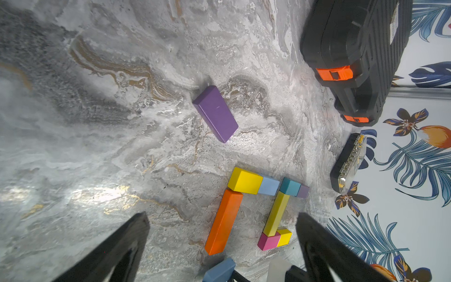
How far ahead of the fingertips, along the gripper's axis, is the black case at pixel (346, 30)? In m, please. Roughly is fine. 0.18 meters.
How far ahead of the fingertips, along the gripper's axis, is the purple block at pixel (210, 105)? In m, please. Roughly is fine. 0.10 meters.
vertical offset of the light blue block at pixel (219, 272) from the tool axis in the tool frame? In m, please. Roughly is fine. Down: 0.20 meters.
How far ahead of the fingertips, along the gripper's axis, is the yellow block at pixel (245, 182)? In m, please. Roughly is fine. 0.12 meters.
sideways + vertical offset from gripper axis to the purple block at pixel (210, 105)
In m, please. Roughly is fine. Left: 0.01 meters / up: 0.04 meters.
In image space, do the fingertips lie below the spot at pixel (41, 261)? No.
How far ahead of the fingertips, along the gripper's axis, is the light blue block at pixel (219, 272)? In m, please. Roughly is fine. 0.07 meters.
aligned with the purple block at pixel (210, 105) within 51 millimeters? Yes.
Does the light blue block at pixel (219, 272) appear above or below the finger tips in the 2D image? Below.
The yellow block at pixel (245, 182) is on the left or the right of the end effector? Right.
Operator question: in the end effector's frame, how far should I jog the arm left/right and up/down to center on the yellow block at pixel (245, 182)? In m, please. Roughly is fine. Right: 0.03 meters / down: 0.08 meters.
